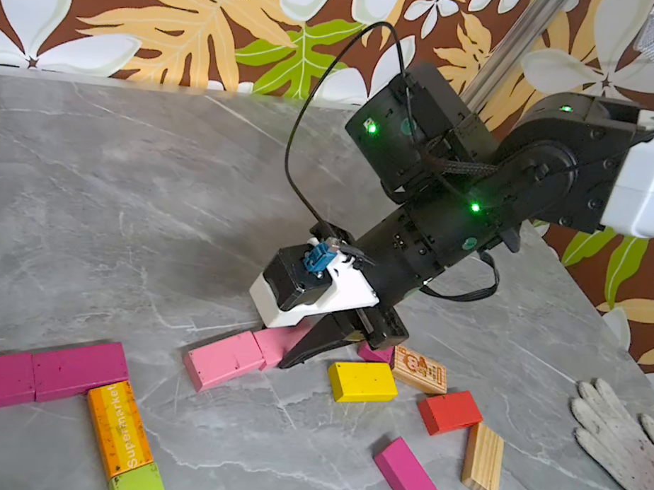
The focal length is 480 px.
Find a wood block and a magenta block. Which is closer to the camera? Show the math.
Wood block: at (117, 420), depth ≈ 32.2 cm
Magenta block: at (414, 488), depth ≈ 38.8 cm
Depths: 32.2 < 38.8
Closer to the camera: wood block
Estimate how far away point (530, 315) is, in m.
0.63
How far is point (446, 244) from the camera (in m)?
0.34
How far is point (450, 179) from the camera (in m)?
0.33
